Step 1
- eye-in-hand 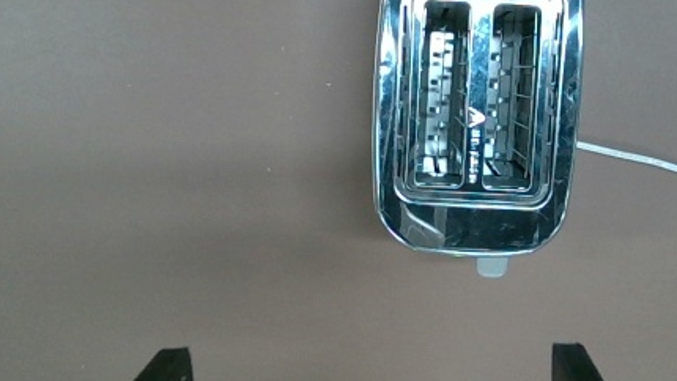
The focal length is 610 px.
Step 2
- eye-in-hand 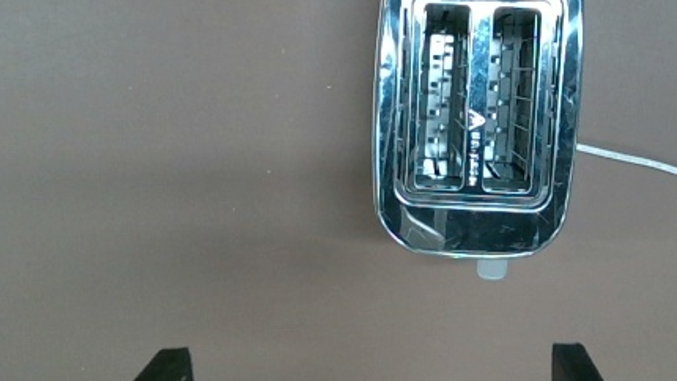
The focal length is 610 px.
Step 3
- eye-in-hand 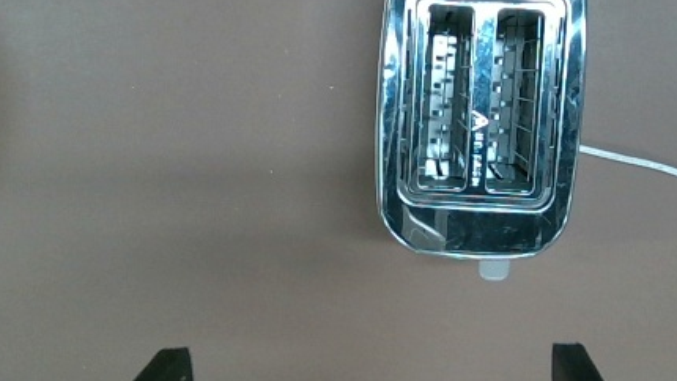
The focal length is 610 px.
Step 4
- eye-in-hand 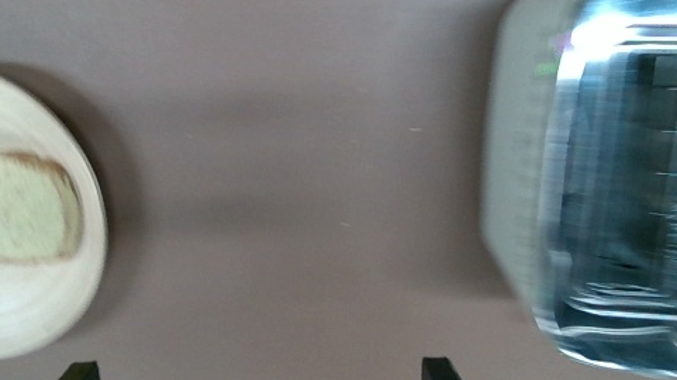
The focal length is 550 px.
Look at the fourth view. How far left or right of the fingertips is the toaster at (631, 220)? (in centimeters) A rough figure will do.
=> right by 21 centimetres
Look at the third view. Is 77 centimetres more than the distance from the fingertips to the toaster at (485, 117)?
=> yes
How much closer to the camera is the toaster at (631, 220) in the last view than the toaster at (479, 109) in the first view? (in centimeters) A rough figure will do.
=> 15 centimetres
